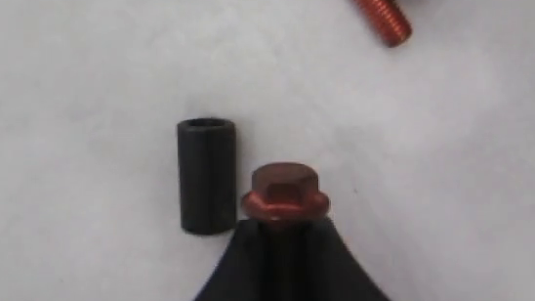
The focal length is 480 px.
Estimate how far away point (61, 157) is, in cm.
15.3
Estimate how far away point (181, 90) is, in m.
0.147
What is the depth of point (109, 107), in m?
0.149
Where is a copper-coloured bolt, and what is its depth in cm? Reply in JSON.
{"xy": [285, 193], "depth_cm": 9.7}
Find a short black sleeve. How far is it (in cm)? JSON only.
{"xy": [206, 176], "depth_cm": 13.8}
